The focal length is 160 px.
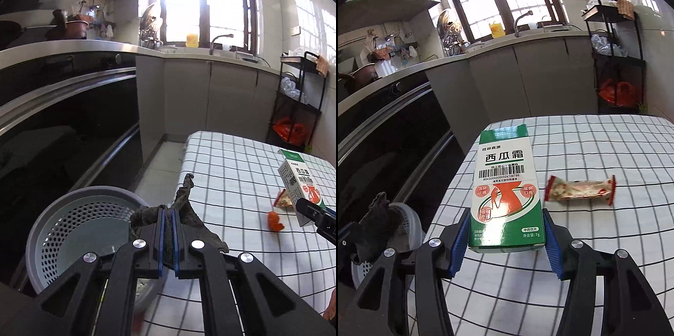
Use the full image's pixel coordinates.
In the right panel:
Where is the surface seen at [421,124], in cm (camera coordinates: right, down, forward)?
(-37.7, -20.0, 63.0)

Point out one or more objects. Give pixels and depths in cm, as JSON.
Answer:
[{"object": "basket", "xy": [409, 227], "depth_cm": 25.3}, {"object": "checked tablecloth", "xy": [621, 232], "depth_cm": 16.6}]

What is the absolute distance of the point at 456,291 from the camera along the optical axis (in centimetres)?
16.7

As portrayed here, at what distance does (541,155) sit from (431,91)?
0.67 m

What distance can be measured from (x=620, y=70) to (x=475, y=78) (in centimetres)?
105.5

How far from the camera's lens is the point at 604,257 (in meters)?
0.06

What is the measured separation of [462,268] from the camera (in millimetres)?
196

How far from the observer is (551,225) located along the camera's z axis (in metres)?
0.09

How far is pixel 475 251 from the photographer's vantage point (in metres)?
0.10

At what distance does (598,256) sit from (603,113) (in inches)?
44.35

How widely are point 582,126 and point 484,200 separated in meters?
0.38

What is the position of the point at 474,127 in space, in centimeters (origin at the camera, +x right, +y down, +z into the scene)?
(-21.7, -28.6, 107.6)

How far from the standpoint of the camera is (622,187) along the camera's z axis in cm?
21.9

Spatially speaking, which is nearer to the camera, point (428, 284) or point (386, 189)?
point (428, 284)

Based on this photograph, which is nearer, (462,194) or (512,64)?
(462,194)

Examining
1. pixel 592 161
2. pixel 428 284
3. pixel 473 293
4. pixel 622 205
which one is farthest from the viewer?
pixel 592 161

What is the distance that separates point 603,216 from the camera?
0.20 m

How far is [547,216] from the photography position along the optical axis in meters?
0.10
